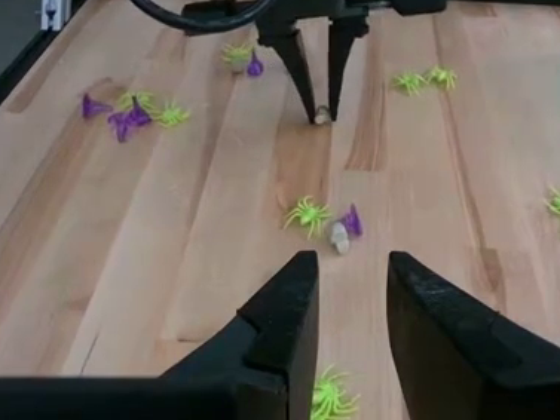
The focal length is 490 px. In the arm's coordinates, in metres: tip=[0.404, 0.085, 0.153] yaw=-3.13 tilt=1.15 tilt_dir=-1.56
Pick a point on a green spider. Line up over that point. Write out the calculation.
Green spider: at (311, 214)
Spot straight below the gripper: below the picture
Offset right in the picture ≈ -0.015 m
Offset up in the picture ≈ 0.158 m
Picture right, in the arm's axes = (cos(yaw), sin(yaw)) = (cos(-3.13), sin(-3.13)) = (-1.000, -0.012)
Picture up, in the arm's axes = (-sin(yaw), cos(yaw)) = (0.012, -1.000)
Move = offset right × picture right + offset up × picture up = -0.015 × (-1.000, -0.012) + 0.158 × (0.012, -1.000) = (0.017, -0.158) m
Goal = tip + move = (0.404, 0.085) + (0.017, -0.158) = (0.421, -0.073) m
Length of the move = √(0.017² + (-0.158)²) = 0.159 m
Lined up to begin with (within 0.02 m)? 0.159 ≥ 0.02, so no
